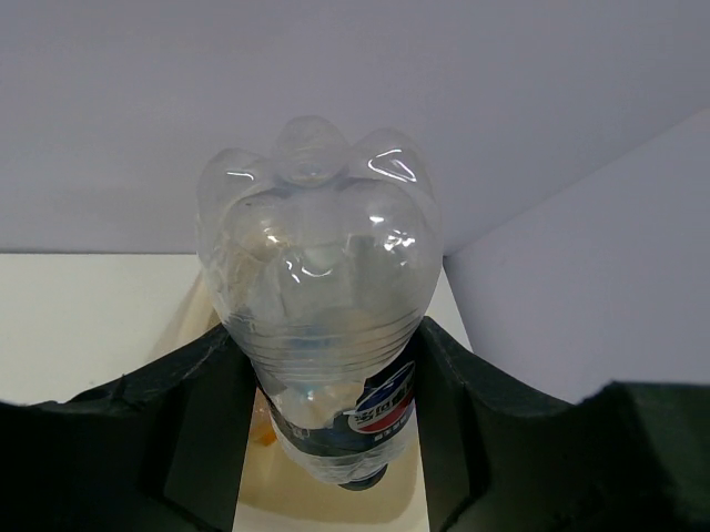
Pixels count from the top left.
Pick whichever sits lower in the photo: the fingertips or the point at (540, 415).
the point at (540, 415)
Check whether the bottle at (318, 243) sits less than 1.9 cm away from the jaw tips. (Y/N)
N
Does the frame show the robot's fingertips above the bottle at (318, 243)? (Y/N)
N
